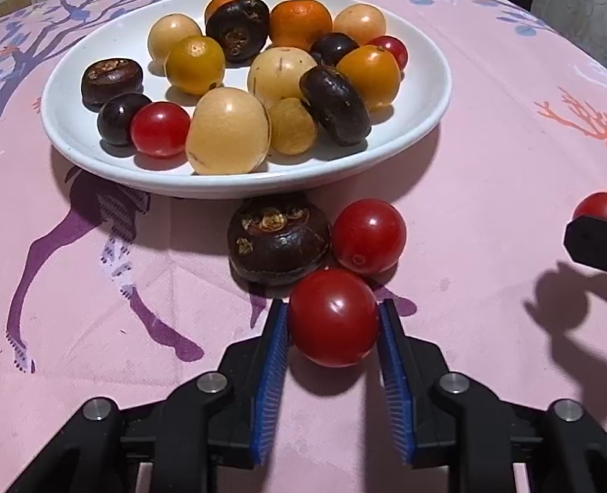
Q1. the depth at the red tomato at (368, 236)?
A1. I'd estimate 5.5 in.

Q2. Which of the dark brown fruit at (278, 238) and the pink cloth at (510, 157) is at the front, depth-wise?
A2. The dark brown fruit is closer.

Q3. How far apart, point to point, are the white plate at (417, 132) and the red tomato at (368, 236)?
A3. Somewhere around 2.2 in.

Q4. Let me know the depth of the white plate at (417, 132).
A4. Maybe 6.2 in.

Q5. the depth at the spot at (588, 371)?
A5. Approximately 4.9 in.

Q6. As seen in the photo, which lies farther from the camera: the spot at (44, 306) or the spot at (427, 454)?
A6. That would be the spot at (44, 306).

